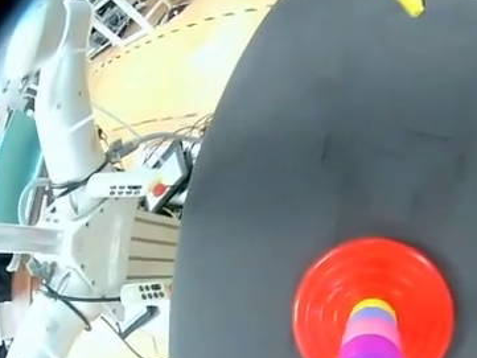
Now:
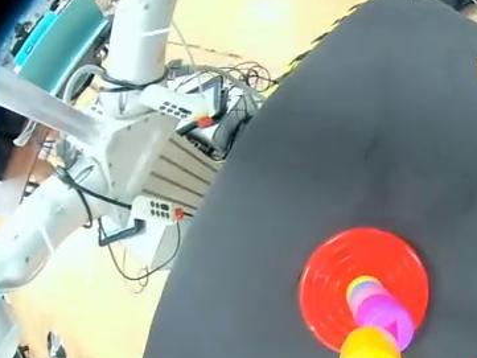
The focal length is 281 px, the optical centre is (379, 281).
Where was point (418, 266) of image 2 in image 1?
[426, 266]
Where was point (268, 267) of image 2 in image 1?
[261, 322]
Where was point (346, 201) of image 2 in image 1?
[318, 219]
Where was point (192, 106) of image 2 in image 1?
[142, 180]
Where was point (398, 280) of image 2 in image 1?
[407, 289]
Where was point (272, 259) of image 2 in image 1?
[262, 312]
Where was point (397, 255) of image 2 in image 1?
[394, 262]
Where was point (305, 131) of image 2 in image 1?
[250, 161]
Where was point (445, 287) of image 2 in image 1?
[469, 278]
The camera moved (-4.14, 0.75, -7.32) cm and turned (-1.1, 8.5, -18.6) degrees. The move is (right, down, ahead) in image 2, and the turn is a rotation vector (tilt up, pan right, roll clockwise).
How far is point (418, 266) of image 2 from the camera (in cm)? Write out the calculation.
In image 1: (426, 266)
Lens distortion: small
Corrected for the turn = (426, 266) rotated by (1.1, -8.5, 18.6) degrees = (388, 270)
Disparity in x = 388 - 418 = -30 px
Pixels from centre = 388 - 379 = 9 px
Depth = (focal length * move right - pixels from centre * move ahead) / disparity = (281 * (-4.14) - 9 * (-7.32)) / (-30) = (-1163.34 - (-65.88)) / (-30) = -1097.46 / (-30) = 36.6 cm
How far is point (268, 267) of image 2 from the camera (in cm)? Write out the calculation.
In image 1: (261, 322)
Lens distortion: too large to triangulate
Estimated depth: about 36.2 cm
